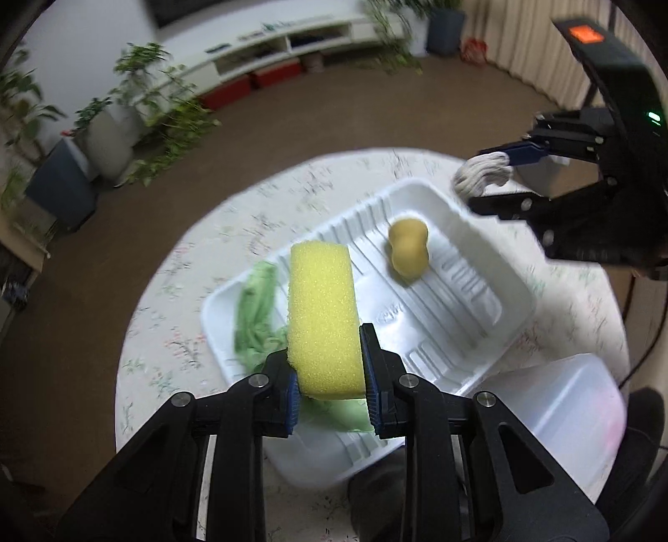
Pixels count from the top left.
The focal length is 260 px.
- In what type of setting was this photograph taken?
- An indoor living area
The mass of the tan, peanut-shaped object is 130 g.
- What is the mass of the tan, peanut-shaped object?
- The mass of the tan, peanut-shaped object is 130 g.
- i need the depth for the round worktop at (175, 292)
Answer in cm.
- 25.6 cm from the camera.
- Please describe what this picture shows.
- A black gripper holds a yellow sponge above a white tray containing a green cloth and a tan peanut-shaped object on a round table, while a second black gripper at the right holds a whitish fabric item, with potted plants in the background.
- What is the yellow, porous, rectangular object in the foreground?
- It is a sponge.
